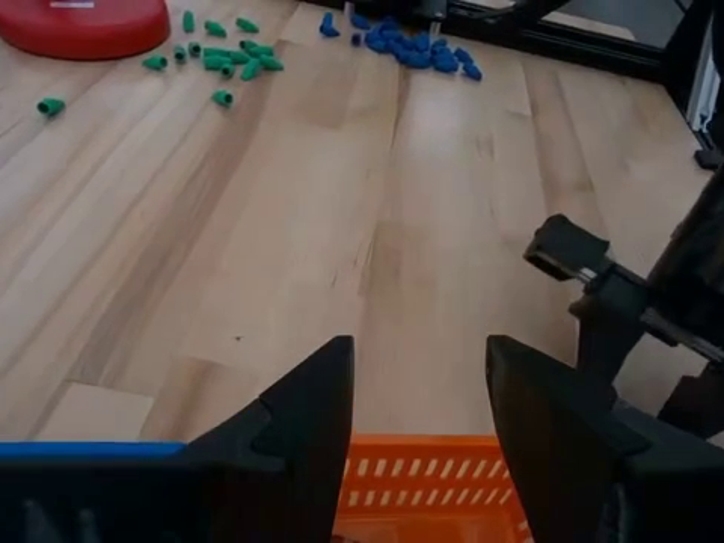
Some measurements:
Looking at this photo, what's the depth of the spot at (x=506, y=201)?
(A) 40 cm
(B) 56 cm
A
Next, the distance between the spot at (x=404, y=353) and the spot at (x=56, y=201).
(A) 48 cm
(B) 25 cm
B
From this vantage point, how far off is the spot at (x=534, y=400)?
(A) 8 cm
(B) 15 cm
A
